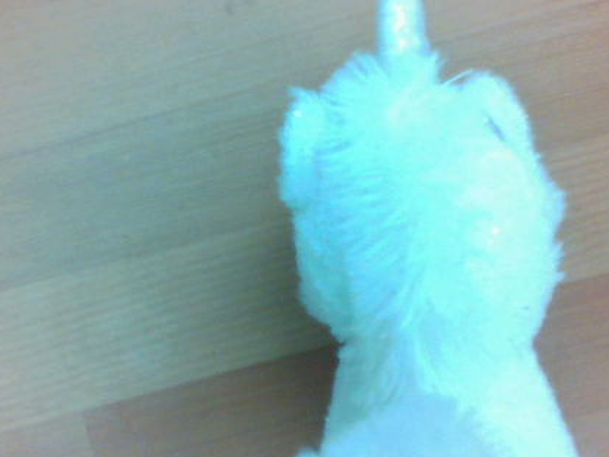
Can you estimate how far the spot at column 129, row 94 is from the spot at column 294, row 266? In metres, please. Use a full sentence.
The straight-line distance between the spot at column 294, row 266 and the spot at column 129, row 94 is 0.075 metres.

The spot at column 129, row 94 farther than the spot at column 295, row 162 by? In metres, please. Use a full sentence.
The camera's distance to the spot at column 129, row 94 is greater than its distance to the spot at column 295, row 162 by 0.071 metres.

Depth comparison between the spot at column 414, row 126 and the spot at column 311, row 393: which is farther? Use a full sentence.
As for the spot at column 414, row 126 and the spot at column 311, row 393, the farther away is the spot at column 311, row 393.

